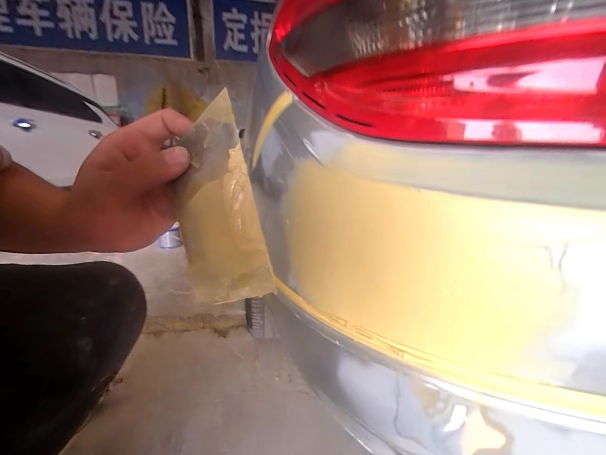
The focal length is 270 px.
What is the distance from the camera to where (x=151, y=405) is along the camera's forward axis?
0.727 m

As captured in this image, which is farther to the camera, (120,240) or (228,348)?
(228,348)

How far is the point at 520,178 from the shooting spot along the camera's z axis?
186 mm

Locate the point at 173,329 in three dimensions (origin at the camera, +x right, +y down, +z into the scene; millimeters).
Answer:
(-530, 416, 1104)

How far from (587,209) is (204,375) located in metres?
0.955

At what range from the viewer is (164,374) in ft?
2.774

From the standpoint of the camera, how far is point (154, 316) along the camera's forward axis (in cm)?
117.7

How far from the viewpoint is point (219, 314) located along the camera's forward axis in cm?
120.0

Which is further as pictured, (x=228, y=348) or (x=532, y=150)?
(x=228, y=348)

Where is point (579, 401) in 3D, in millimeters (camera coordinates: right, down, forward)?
(176, 111, 173)

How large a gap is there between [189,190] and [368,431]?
1.003 ft

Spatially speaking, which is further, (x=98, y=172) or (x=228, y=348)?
(x=228, y=348)

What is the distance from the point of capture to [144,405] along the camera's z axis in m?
0.729

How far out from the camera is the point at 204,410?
71.8cm

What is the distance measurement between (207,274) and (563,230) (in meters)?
0.236

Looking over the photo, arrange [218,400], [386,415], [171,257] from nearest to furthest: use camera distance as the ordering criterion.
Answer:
[386,415], [218,400], [171,257]

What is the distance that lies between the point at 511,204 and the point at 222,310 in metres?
1.222

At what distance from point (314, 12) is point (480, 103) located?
0.223m

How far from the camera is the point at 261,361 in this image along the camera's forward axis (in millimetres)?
908

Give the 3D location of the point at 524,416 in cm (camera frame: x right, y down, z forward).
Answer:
(15.2, 13.0, 18.7)

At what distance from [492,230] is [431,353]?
0.104 m

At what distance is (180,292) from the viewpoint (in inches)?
55.09

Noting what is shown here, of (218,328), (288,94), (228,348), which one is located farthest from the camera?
(218,328)
